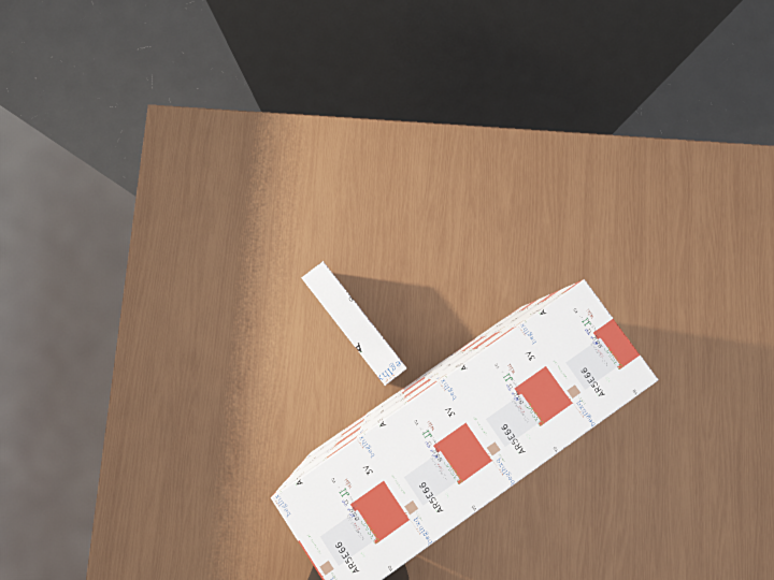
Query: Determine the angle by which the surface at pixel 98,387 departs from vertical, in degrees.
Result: 0
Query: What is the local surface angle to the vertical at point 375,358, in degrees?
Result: 90
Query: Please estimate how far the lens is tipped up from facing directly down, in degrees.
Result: 8
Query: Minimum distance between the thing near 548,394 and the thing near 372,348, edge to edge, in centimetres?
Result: 1.4
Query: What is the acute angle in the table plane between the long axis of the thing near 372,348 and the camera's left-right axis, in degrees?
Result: 52
